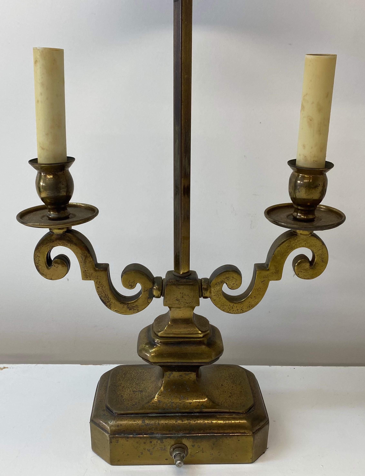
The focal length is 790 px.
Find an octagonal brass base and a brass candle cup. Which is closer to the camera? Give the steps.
Octagonal brass base: at (178, 415), depth ≈ 72.6 cm
Brass candle cup: at (307, 189), depth ≈ 66.0 cm
Compare the depths: 66.0 < 72.6
Answer: brass candle cup
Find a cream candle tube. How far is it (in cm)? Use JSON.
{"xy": [50, 104], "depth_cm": 64.3}
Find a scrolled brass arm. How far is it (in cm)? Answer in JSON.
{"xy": [96, 272], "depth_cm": 71.2}
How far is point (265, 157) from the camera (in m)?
0.863
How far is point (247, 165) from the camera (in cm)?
86.7
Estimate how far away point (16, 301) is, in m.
0.939
